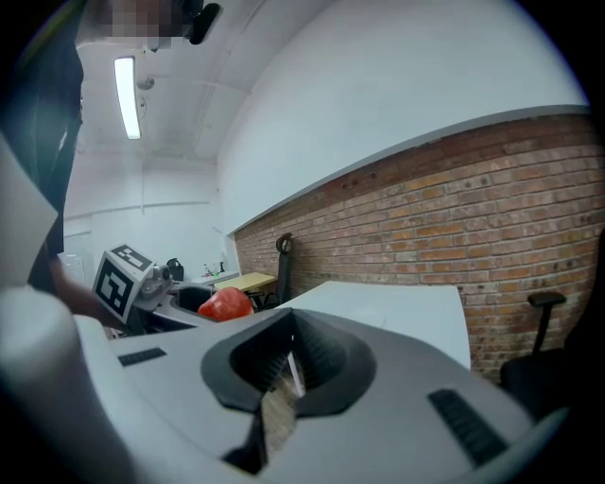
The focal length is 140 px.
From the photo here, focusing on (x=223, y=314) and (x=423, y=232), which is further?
(x=423, y=232)

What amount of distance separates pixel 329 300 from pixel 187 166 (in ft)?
9.921

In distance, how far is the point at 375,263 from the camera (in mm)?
758

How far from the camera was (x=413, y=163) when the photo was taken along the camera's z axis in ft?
1.764

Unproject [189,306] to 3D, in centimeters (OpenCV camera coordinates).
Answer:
(-18.4, 10.6, 18.7)

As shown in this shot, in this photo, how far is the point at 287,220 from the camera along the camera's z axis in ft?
4.135

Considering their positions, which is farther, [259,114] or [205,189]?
[205,189]

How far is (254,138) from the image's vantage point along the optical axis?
1240mm

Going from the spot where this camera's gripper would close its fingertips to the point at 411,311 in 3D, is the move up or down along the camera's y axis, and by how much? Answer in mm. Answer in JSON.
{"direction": "down", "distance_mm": 209}

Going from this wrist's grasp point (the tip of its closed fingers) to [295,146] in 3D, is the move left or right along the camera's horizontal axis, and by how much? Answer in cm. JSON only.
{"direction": "left", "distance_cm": 4.1}

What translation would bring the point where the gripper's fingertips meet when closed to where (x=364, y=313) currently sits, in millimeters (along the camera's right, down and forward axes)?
(259, 238, 418)

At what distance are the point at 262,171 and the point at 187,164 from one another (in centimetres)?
202.1

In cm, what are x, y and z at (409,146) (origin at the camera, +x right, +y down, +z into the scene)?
(48.7, -43.2, 49.1)

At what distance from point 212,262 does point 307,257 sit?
6.037 feet

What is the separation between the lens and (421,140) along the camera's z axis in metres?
0.429

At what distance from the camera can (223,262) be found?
88.77 inches

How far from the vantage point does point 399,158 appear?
1.902 feet

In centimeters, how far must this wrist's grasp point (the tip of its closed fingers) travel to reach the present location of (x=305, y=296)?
76.0

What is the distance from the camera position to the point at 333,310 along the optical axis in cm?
60.3

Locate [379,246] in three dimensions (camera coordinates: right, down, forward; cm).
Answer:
(42.3, 2.3, 73.2)

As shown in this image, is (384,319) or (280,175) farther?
(280,175)

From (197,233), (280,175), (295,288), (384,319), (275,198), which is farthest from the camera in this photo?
(197,233)

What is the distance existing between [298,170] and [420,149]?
2.340 ft

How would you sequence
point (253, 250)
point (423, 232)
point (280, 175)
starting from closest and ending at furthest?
1. point (423, 232)
2. point (280, 175)
3. point (253, 250)

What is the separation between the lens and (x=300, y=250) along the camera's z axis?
119.3 centimetres

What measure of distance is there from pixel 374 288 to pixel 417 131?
0.776 metres

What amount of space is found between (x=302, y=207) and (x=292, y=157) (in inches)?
14.95
